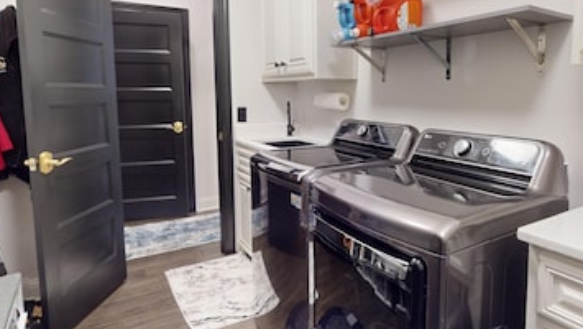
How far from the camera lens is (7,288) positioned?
1.75 meters

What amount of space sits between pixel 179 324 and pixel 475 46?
216 centimetres

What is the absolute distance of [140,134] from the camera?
4065 millimetres

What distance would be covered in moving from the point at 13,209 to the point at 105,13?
134cm

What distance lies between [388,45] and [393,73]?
0.16 m

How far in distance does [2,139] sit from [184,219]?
6.60 ft

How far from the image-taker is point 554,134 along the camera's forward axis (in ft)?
4.41

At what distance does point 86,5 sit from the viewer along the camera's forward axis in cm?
243

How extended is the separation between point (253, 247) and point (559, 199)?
1.46 m

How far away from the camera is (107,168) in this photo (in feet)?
8.89

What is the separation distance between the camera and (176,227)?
390cm

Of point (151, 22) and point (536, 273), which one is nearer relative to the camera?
point (536, 273)

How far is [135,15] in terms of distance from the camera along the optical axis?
150 inches

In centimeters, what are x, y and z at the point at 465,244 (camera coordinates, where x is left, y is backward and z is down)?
(-46, -98, 21)

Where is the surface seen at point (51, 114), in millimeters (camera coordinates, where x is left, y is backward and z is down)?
(1206, -2174, -276)

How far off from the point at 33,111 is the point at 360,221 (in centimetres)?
174

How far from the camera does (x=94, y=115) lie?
2.54 m

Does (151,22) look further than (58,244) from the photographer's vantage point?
Yes

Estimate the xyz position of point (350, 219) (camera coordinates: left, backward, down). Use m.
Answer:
(-0.20, -1.24, 0.17)

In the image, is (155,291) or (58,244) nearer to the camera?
(58,244)

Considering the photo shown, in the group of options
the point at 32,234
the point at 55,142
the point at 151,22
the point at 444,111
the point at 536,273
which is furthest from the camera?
the point at 151,22

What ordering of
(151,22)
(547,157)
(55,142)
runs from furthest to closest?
1. (151,22)
2. (55,142)
3. (547,157)

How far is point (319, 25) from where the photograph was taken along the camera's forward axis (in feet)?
7.57
